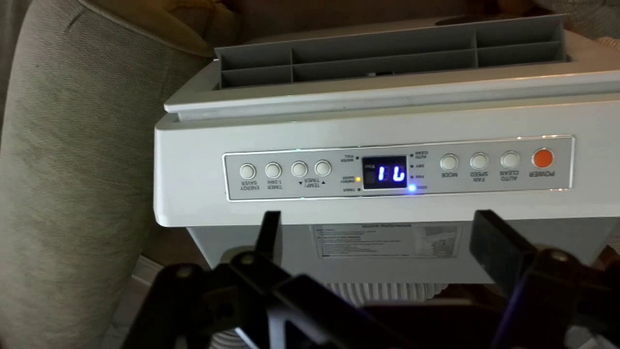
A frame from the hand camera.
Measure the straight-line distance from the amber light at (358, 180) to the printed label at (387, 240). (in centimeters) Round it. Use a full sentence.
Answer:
The distance of the amber light at (358, 180) from the printed label at (387, 240) is about 9 cm.
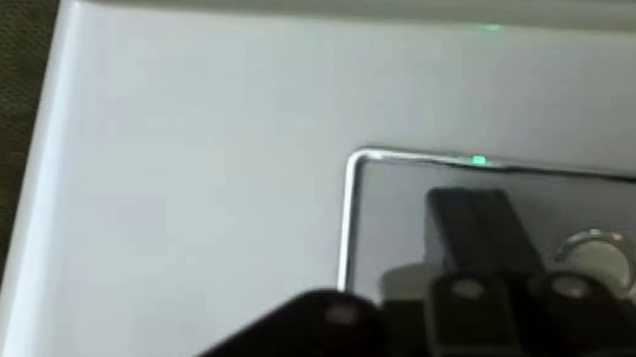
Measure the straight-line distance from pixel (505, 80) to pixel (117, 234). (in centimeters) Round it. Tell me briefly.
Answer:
The distance of pixel (505, 80) from pixel (117, 234) is about 9 cm.
